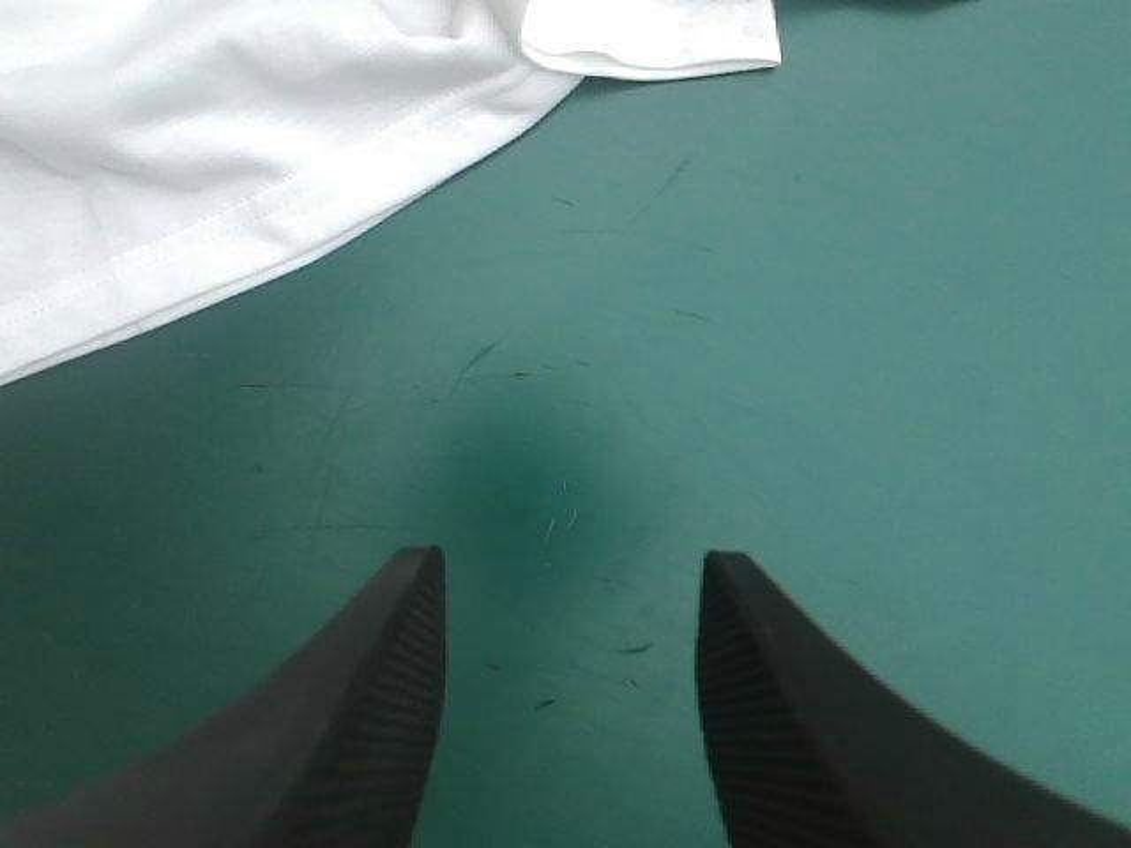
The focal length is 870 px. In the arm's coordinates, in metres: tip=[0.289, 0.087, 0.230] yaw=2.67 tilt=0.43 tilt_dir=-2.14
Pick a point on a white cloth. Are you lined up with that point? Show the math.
White cloth: at (198, 145)
Spot straight below the gripper: (543, 517)
Offset right in the image: about -0.105 m
Offset up in the image: about 0.108 m
Image right, in the arm's axes = (cos(yaw), sin(yaw)) = (cos(2.67), sin(2.67)) = (-0.891, 0.454)
Image up, in the arm's axes = (-sin(yaw), cos(yaw)) = (-0.454, -0.891)
Move = offset right * image right + offset up * image up = -0.105 * (-0.891, 0.454) + 0.108 * (-0.454, -0.891) = (0.045, -0.144) m
Target = tip + move = (0.289, 0.087) + (0.045, -0.144) = (0.334, -0.057) m
Length of the move = sqrt(0.045^2 + (-0.144)^2) = 0.151 m
Lined up (within 0.02 m)? 0.151 >= 0.02, so no
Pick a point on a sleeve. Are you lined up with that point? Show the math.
Sleeve: at (630, 39)
Spot straight below the gripper: (543, 517)
Offset right in the image: about 0.023 m
Offset up in the image: about 0.146 m
Image right, in the arm's axes = (cos(yaw), sin(yaw)) = (cos(2.67), sin(2.67)) = (-0.891, 0.454)
Image up, in the arm's axes = (-sin(yaw), cos(yaw)) = (-0.454, -0.891)
Move = offset right * image right + offset up * image up = 0.023 * (-0.891, 0.454) + 0.146 * (-0.454, -0.891) = (-0.087, -0.120) m
Target = tip + move = (0.289, 0.087) + (-0.087, -0.120) = (0.202, -0.033) m
Length of the move = sqrt((-0.087)^2 + (-0.120)^2) = 0.148 m
Lined up (within 0.02 m)? 0.148 >= 0.02, so no
